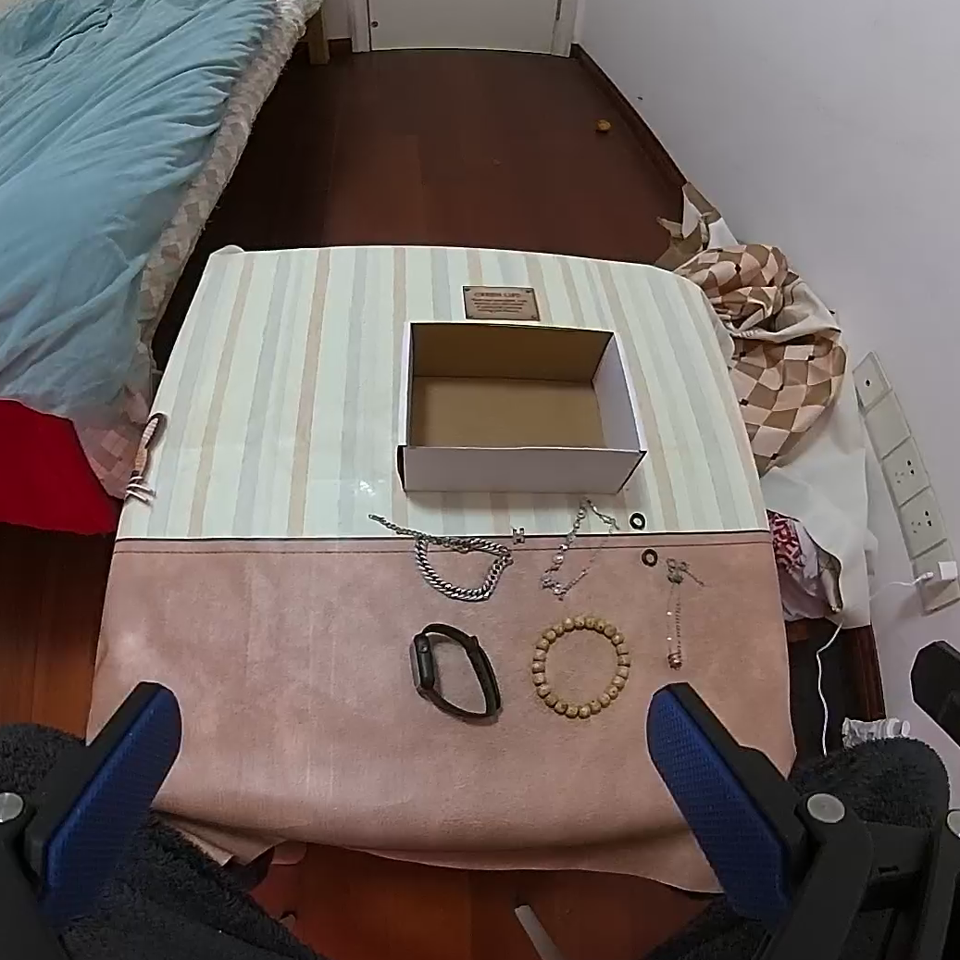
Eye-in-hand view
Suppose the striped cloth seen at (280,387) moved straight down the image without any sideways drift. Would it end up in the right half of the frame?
No

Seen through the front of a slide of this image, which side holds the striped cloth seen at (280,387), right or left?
Left

